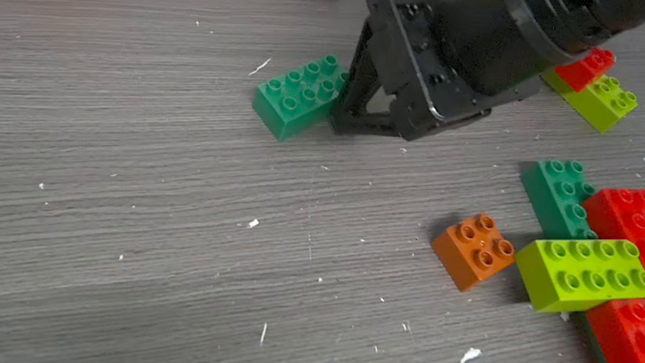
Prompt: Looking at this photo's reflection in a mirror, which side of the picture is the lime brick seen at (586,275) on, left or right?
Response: left

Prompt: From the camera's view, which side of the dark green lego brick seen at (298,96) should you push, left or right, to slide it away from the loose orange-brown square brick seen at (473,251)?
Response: right

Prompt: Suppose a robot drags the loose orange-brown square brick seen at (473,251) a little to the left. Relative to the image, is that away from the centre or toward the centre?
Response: toward the centre

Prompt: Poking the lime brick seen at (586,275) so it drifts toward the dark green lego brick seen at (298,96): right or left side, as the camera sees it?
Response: right

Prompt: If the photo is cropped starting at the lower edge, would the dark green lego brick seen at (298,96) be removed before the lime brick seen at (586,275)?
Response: no

